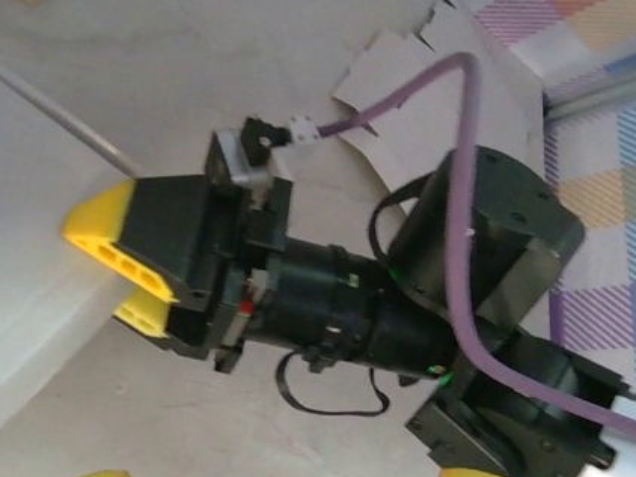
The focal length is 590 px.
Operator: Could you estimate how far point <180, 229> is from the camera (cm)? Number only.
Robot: 25.5
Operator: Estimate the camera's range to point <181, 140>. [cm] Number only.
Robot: 42.7
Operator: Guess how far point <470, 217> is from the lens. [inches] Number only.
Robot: 9.3
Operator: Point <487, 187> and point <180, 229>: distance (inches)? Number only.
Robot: 5.2
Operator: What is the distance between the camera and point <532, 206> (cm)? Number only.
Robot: 25.1
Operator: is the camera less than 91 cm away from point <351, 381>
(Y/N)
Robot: Y
